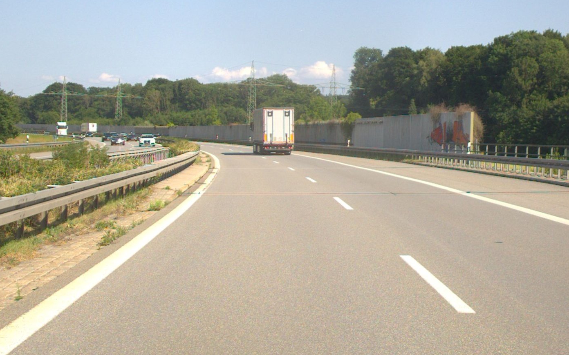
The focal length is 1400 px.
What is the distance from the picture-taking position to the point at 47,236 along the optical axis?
63.0 feet

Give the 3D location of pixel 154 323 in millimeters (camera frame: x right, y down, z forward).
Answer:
(-1073, 1198, 11607)

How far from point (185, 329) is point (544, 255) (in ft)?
26.8

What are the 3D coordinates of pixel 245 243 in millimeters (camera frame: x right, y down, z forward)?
(-552, 934, 19895)

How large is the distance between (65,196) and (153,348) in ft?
33.3

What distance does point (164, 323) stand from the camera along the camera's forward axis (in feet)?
37.6

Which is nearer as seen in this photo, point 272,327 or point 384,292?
point 272,327

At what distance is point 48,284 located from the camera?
48.0 feet

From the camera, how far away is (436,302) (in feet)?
42.4

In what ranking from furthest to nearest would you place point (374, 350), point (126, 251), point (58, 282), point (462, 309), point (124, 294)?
point (126, 251) → point (58, 282) → point (124, 294) → point (462, 309) → point (374, 350)

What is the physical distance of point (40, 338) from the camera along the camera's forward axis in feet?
35.0

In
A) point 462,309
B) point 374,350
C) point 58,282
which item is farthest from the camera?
point 58,282

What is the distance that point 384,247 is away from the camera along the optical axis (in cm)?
1942

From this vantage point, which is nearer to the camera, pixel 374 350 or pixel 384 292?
pixel 374 350

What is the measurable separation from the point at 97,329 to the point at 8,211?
506 cm

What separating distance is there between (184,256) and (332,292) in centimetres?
453

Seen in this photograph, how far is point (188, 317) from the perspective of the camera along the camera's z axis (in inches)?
473

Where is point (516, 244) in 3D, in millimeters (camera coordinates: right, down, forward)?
(3320, 953, 20034)

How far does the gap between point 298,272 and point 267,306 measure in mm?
3220

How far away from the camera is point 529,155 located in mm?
53050

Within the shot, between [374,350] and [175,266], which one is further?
[175,266]

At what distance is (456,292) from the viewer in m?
13.8

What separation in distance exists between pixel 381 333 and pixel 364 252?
7563mm
